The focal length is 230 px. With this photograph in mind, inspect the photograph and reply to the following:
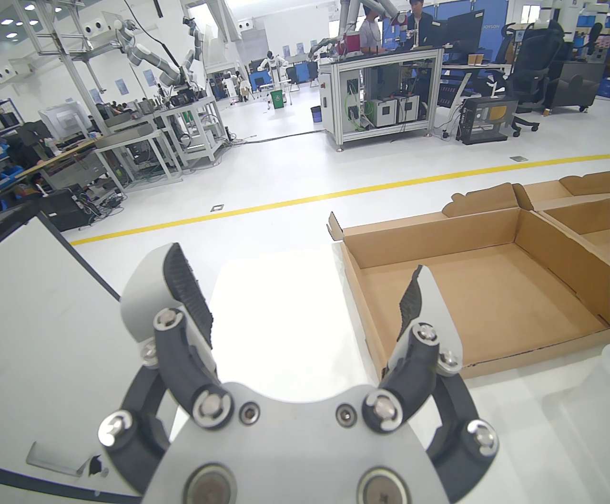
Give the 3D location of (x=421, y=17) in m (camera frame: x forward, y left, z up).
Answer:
(2.294, -1.394, 2.650)

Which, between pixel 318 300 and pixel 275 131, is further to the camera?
pixel 275 131

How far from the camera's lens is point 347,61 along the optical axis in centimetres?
235.4

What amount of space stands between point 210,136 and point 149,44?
6.176 feet

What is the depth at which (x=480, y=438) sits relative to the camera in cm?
6.1

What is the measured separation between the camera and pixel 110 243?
2116mm

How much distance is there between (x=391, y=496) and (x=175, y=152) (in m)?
4.155

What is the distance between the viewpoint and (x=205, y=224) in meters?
2.052

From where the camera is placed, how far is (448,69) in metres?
2.384

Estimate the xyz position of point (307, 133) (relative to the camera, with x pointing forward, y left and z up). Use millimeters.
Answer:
(3639, -164, 1956)

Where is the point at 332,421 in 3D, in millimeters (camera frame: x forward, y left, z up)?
(59, -9, -44)

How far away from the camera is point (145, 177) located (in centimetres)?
340.2

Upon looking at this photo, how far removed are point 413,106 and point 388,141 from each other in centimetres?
47.1

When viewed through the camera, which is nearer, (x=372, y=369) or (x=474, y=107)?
(x=372, y=369)

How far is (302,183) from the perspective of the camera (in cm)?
233.7

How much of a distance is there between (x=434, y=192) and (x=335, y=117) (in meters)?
1.558

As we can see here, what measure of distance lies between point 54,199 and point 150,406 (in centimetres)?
358.3

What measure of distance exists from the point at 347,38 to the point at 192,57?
2.726m

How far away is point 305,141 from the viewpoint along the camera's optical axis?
3322mm

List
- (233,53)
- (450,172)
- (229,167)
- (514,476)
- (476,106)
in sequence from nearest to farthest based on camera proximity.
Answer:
1. (514,476)
2. (450,172)
3. (476,106)
4. (229,167)
5. (233,53)

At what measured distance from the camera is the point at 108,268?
1811mm

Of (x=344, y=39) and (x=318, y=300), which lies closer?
(x=318, y=300)

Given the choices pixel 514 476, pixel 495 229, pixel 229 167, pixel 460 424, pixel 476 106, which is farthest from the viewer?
pixel 229 167
